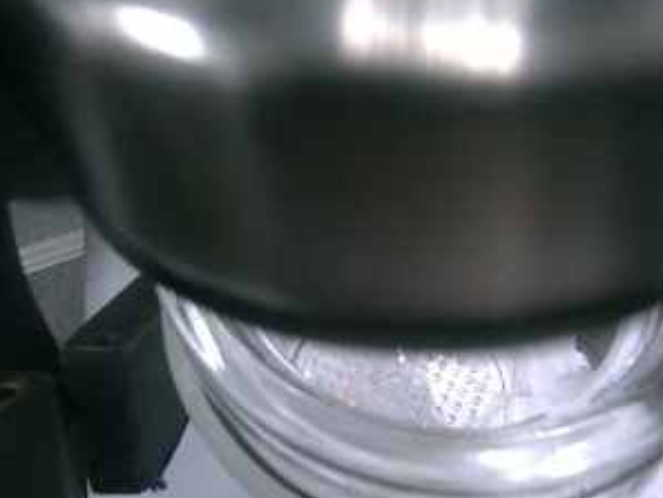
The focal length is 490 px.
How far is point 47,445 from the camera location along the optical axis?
0.06 meters

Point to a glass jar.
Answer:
[449, 425]

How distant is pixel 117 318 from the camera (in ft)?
0.23

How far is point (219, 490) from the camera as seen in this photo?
182 millimetres

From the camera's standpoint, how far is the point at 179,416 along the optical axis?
0.258 feet

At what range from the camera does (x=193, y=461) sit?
19.0 centimetres

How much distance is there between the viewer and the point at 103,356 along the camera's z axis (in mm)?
65

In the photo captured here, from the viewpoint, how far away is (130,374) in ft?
0.22
